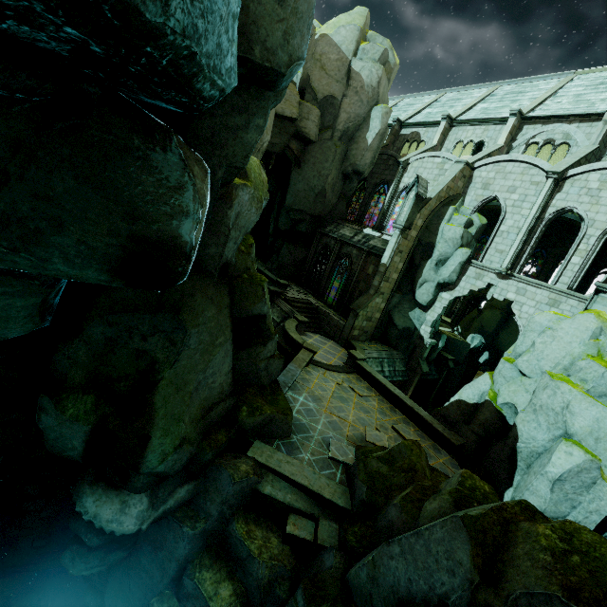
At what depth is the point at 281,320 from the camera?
76.9 feet

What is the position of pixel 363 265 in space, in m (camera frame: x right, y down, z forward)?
(4.84, -3.09, 24.39)

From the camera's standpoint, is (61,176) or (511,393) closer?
(61,176)

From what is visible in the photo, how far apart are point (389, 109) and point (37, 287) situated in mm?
27838

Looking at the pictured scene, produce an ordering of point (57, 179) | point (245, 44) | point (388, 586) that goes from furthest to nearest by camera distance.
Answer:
point (388, 586), point (245, 44), point (57, 179)

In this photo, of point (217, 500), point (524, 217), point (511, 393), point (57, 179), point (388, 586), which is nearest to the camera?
point (57, 179)

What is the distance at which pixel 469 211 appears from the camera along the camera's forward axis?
22188mm

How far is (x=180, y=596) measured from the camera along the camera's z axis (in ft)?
26.5

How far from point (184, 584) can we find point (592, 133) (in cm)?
3139

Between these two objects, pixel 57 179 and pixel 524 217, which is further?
pixel 524 217

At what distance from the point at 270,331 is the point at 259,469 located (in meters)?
4.71

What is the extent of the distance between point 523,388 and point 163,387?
14.5 metres

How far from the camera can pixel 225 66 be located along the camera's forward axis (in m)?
4.15

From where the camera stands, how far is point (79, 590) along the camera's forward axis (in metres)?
11.2

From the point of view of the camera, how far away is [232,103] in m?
6.43

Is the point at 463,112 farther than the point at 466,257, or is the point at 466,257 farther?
the point at 463,112

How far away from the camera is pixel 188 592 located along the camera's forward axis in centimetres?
793

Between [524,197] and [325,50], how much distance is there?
1976 cm

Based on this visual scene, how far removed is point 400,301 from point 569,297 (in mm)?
10014

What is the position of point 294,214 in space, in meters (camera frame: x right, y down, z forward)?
(-0.84, -8.30, 28.42)

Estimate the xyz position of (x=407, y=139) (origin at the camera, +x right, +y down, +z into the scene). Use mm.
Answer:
(10779, -16980, 31500)

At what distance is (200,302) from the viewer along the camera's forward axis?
8.80 meters

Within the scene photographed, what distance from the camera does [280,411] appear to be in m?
11.4
